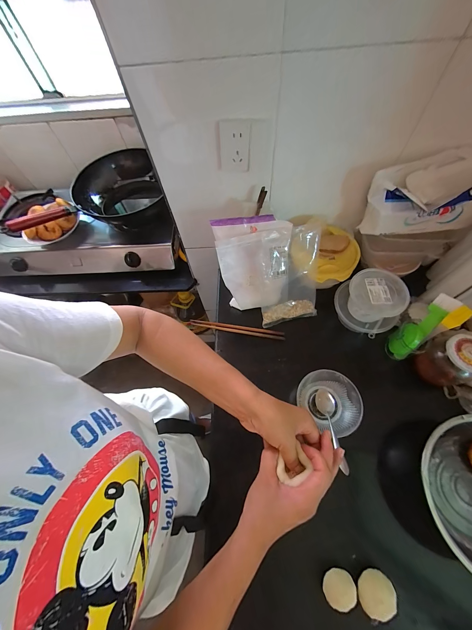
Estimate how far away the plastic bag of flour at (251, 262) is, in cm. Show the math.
Edges: (253, 216), (252, 308)
Physical size: about 20.3 cm
Apparent size = sqrt((253 - 252)^2 + (308 - 216)^2) = 92 px
Focal length: about 240 px
Distance from the camera = focal length * physical size / apparent size = 240 * 20.3 / 92 = 53.0 cm
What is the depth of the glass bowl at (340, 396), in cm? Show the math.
Edges: (307, 374), (357, 429)
Physical size: about 15.0 cm
Apparent size = sqrt((357 - 307)^2 + (429 - 374)^2) = 74 px
Distance from the camera = focal length * physical size / apparent size = 240 * 15.0 / 74 = 48.6 cm
